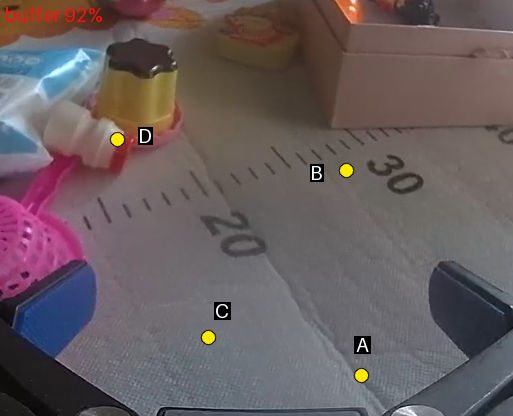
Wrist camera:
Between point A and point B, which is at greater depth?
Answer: point B
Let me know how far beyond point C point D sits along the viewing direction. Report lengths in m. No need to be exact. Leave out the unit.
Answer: 0.05
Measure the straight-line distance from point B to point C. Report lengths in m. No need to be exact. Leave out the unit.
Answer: 0.13
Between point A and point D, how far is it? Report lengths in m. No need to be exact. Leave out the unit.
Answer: 0.16
